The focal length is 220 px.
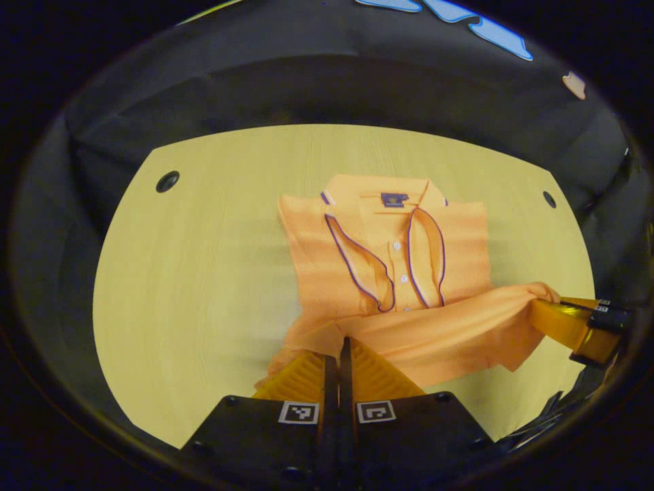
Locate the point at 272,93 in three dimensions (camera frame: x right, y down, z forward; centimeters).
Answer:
(-11.8, -35.6, 33.6)

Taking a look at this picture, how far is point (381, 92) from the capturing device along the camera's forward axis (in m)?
0.321

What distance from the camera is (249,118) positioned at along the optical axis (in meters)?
0.388

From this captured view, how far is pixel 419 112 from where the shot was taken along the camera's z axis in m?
0.347

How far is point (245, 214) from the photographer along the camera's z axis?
0.867ft

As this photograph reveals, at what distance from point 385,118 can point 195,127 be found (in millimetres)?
447

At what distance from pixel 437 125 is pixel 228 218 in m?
0.460

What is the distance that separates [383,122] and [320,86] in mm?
162

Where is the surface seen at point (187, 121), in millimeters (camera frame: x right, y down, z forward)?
(-343, -342, 365)

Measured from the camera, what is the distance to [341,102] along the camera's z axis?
35.6 centimetres

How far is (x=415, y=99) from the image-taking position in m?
0.319

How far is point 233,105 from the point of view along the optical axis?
0.350 metres

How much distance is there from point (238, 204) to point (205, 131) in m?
0.339

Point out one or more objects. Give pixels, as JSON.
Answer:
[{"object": "hem", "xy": [432, 334]}, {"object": "desk", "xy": [194, 273]}]

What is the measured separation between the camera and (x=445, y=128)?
0.363 meters
